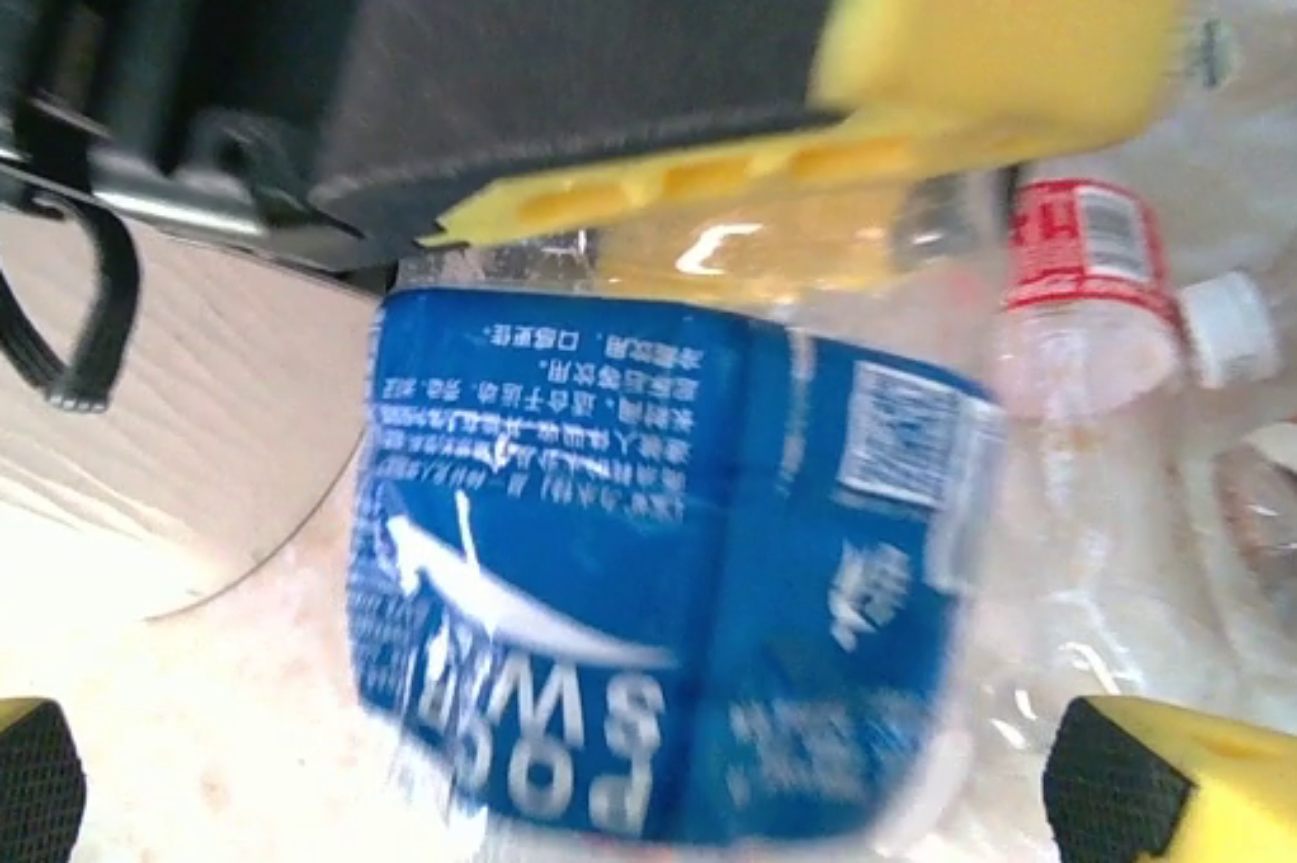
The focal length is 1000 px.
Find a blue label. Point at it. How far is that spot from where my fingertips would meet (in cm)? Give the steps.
Where the fingertips would meet: at (568, 748), depth: about 9.3 cm
Blue label: at (663, 590), depth: about 8.1 cm
Forward = object depth - fingertip depth = 8.1 - 9.3 = -1.2 cm
Right of the fingertips: about 0.8 cm
Down from the fingertips: about -1.8 cm
Straight-line distance = sqrt(forward^2 + right^2 + down^2) = sqrt((-1.2)^2 + 0.8^2 + (-1.8)^2) = 2.3 cm
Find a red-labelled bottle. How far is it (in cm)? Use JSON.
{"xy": [1082, 247], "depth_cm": 28.1}
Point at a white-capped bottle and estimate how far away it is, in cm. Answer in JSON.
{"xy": [1227, 333], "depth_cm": 26.5}
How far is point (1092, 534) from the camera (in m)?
0.294
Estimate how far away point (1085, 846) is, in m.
0.089
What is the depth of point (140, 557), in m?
0.442
